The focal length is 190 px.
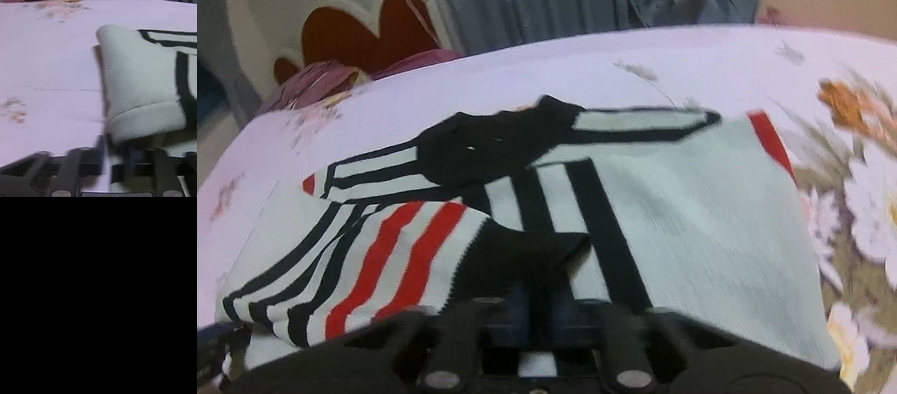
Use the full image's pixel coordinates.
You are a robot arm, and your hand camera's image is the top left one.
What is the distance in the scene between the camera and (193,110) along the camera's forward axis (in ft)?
0.439

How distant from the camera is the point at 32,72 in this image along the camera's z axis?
0.221 meters

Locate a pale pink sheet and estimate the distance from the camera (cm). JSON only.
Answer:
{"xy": [15, 71], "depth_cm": 22.7}

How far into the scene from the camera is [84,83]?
0.194 metres

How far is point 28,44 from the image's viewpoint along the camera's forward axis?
28.3 centimetres

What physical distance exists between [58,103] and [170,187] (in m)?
0.135

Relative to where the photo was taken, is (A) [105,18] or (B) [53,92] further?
(A) [105,18]

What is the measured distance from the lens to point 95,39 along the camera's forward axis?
10.61 inches

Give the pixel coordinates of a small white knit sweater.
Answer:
(142, 82)

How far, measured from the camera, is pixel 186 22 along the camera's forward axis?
319 millimetres

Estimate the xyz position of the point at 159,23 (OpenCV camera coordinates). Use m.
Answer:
(0.108, -0.138, 0.314)

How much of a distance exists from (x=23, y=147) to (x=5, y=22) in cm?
35.7

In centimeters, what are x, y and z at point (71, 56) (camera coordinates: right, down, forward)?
(-3.6, -5.3, 23.8)

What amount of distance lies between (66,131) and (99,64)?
0.093 metres

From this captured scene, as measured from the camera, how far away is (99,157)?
0.314 ft

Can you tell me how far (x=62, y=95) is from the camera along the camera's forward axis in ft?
0.609

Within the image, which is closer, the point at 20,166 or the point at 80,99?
the point at 20,166

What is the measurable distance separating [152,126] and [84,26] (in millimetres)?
241

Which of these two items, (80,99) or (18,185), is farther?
(80,99)
